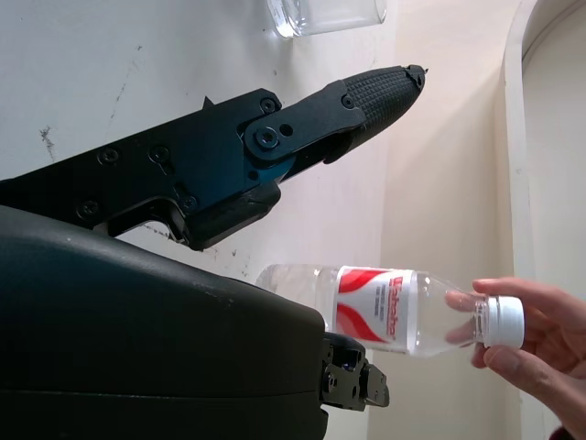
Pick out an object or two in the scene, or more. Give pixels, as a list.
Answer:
- bottle (384, 312)

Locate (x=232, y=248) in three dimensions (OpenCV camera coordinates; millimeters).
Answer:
(-46, 19, 242)

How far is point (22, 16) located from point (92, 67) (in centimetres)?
2.6

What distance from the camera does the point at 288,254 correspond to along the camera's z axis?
33.2 centimetres

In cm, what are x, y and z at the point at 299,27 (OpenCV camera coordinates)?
(-0.1, -16.4, 30.3)

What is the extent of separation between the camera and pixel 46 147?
126 millimetres

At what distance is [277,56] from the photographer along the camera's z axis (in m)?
0.293

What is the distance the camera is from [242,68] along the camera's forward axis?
0.244 m

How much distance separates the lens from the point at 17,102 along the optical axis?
118 mm

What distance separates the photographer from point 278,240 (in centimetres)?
31.0

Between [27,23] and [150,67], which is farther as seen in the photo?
[150,67]

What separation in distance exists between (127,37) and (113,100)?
0.100ft

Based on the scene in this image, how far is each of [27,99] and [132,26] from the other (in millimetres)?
63

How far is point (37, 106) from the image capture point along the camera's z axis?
0.123 m

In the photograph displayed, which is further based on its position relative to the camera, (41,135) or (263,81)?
(263,81)

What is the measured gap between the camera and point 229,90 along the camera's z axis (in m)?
0.231

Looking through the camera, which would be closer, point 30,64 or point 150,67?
point 30,64

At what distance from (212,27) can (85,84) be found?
0.334ft
